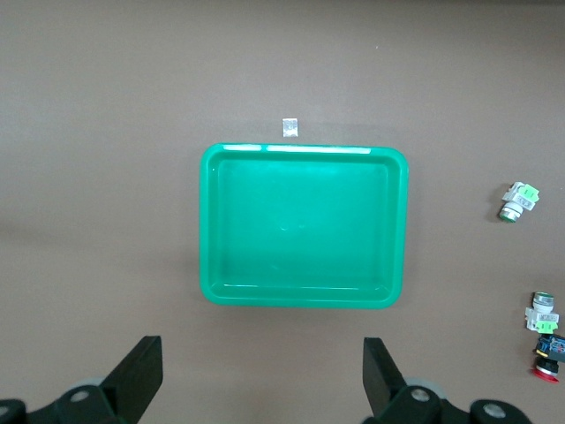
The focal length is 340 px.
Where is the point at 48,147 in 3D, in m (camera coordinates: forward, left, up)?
(0.572, 0.400, 0.114)

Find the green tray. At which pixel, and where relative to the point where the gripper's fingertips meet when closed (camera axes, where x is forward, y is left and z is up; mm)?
(305, 299), offset (405, -43, -76)

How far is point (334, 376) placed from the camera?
61.7cm

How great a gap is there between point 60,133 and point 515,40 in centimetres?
76.0

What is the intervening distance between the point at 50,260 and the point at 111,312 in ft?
0.458

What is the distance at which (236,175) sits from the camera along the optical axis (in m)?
0.574

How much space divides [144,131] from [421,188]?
0.474 metres

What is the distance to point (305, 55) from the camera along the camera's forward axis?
1.800 feet

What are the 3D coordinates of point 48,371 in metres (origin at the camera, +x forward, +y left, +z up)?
(0.623, 0.434, -0.286)

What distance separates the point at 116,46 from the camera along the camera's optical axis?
0.550 meters

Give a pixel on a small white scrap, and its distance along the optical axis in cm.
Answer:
(290, 128), 56.4 cm

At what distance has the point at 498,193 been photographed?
0.576m

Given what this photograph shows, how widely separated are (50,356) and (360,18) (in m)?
0.796

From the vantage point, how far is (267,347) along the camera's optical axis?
2.007 feet

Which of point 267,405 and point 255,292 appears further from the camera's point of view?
point 267,405

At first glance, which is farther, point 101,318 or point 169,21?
point 101,318

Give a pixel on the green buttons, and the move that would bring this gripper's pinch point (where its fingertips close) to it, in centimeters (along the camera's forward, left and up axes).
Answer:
(518, 201), offset (39.9, -39.8, 8.5)

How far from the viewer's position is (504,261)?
0.593 meters

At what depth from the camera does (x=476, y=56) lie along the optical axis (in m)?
0.548

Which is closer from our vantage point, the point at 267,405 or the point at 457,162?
the point at 457,162
